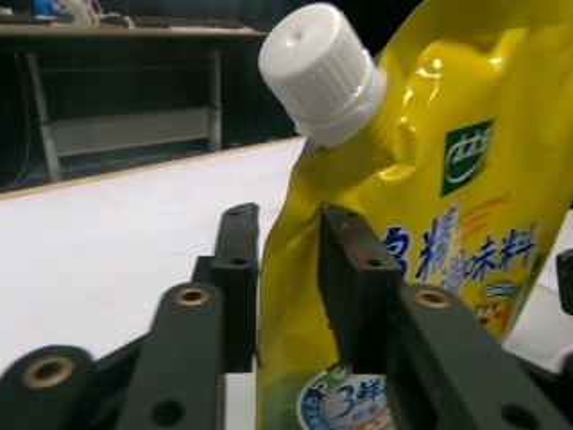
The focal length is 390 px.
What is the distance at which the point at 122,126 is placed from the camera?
1642 mm

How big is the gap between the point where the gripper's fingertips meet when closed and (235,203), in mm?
312

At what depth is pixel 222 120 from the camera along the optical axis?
1.921 meters

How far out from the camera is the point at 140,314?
26.6 centimetres

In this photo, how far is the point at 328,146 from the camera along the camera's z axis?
0.108 metres

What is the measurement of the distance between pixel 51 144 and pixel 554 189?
172.8 centimetres

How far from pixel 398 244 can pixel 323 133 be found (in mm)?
47

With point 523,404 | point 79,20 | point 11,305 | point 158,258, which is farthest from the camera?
point 79,20

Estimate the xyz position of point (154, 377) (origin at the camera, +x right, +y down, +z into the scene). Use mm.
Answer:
(-18, 22, 51)

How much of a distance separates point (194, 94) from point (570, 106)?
1795 millimetres

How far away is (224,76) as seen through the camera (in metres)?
1.828

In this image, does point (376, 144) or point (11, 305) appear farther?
point (11, 305)

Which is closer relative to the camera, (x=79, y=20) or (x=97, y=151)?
(x=79, y=20)

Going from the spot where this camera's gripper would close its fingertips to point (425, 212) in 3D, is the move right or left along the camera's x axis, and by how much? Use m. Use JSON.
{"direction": "right", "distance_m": 0.045}

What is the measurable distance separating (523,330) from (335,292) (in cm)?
24.2

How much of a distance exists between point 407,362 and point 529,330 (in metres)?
0.251

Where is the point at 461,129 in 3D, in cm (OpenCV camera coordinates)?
(5.2, -2.6, 12.2)

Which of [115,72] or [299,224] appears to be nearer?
[299,224]

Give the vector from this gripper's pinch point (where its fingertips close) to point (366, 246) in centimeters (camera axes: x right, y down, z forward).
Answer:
(1.8, -0.1, -2.9)

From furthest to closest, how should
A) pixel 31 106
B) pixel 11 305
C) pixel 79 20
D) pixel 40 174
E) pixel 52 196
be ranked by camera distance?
1. pixel 40 174
2. pixel 31 106
3. pixel 79 20
4. pixel 52 196
5. pixel 11 305

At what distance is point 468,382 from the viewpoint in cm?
5.3

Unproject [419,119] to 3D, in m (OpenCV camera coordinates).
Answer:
(0.038, -0.028, 0.115)

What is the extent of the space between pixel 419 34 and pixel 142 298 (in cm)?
24.7

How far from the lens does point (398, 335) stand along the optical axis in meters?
0.072

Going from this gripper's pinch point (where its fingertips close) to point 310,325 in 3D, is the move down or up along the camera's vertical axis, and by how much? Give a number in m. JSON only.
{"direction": "down", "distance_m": 0.025}

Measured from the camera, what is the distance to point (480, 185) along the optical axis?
14.1 cm

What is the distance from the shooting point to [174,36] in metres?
1.117
